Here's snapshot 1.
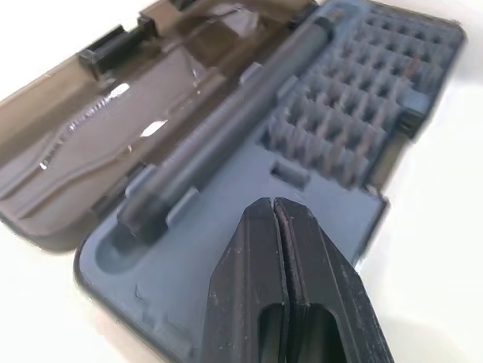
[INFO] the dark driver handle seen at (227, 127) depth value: 12 cm
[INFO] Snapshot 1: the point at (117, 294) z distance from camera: 9 cm
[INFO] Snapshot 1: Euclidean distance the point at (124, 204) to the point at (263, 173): 5 cm
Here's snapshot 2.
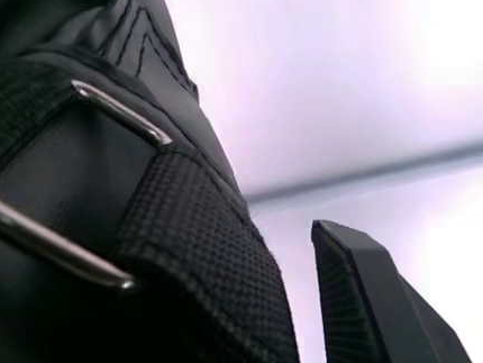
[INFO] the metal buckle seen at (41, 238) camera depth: 6 cm
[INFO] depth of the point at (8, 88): 7 cm
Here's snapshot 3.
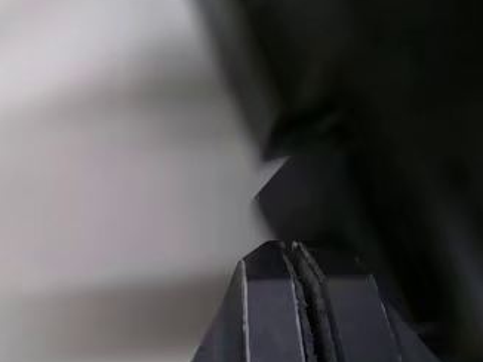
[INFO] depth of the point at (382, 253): 9 cm
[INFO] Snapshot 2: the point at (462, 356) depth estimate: 7 cm
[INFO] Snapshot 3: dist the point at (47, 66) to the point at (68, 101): 1 cm
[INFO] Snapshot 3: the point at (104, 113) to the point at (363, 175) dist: 6 cm
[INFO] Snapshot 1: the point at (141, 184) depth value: 11 cm
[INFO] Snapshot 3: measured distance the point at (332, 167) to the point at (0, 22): 8 cm
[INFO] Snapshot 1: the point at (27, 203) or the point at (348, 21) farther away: the point at (348, 21)
